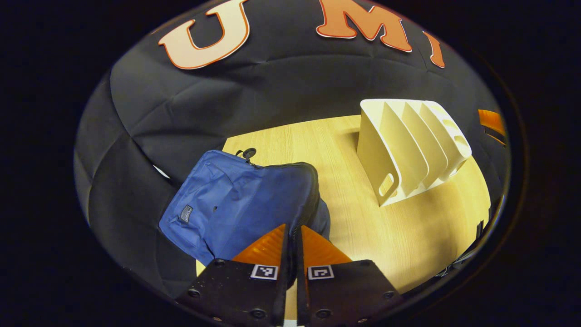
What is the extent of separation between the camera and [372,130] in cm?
28.2

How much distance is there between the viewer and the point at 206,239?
0.810ft

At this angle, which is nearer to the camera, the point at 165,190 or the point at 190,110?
the point at 190,110

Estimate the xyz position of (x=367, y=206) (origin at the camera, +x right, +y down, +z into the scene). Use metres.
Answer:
(0.200, 0.112, 0.322)

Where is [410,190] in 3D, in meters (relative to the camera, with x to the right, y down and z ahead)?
(0.298, 0.061, 0.262)

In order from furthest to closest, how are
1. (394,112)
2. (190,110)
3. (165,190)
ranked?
(165,190), (190,110), (394,112)

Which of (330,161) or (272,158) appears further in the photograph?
(272,158)

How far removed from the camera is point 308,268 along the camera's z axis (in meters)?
0.065

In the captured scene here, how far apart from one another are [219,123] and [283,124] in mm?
263

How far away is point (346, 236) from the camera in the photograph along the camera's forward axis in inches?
11.37

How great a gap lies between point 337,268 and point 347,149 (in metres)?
0.449

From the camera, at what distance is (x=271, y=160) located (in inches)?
19.58

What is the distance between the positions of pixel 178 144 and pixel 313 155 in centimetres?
57.9

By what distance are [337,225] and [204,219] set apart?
0.316m

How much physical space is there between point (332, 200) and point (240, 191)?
0.233 meters

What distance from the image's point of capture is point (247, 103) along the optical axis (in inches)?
17.76

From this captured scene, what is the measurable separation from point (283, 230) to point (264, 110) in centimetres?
49.3

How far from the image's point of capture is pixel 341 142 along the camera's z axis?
1.567 feet

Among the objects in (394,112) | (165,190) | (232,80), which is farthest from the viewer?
(165,190)

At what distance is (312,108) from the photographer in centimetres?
50.5

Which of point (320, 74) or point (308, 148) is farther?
point (308, 148)

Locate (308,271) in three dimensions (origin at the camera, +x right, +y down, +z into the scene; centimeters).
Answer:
(1.1, 6.6, 6.2)

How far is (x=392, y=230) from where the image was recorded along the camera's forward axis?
26.2 centimetres
